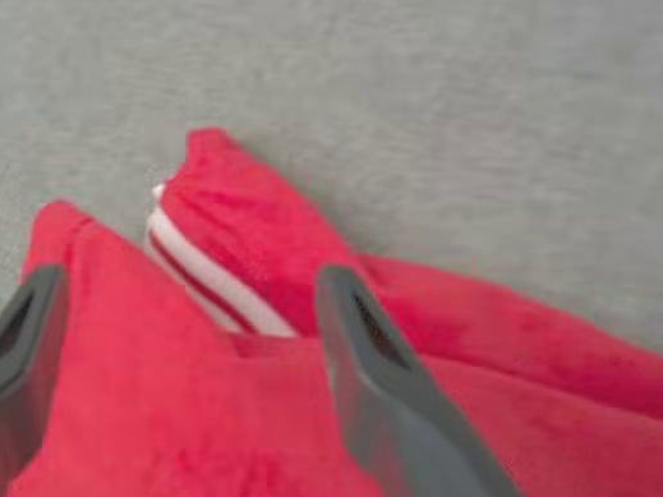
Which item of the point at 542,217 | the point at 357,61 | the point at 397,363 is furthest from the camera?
the point at 357,61

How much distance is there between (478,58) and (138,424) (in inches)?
6.13

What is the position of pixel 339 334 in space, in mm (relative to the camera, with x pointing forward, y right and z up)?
(95, 1, -12)

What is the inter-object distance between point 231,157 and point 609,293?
114mm

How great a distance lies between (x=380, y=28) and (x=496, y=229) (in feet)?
0.265

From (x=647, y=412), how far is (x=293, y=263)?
94 millimetres

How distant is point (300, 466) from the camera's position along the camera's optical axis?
179 millimetres

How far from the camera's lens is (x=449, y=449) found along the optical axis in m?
0.077

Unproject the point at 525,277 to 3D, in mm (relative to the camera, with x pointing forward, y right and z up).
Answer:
(179, 49, -8)

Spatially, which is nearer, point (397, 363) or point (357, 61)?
point (397, 363)

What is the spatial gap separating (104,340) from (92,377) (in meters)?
0.013

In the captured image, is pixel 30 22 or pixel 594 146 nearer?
pixel 594 146

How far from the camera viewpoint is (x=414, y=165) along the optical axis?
7.76 inches

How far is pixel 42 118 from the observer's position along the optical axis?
0.821 ft

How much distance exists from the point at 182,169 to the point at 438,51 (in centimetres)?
9.1

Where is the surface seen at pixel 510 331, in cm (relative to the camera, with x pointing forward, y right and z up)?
(17.4, 4.4, -2.1)

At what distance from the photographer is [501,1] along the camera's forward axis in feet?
0.687

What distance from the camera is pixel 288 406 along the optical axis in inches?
7.16

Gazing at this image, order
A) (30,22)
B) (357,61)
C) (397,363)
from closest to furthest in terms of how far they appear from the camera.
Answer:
(397,363), (357,61), (30,22)

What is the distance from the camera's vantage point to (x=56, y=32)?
0.874 ft

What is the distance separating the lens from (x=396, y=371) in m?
0.088

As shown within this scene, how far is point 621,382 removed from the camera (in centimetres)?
16.4
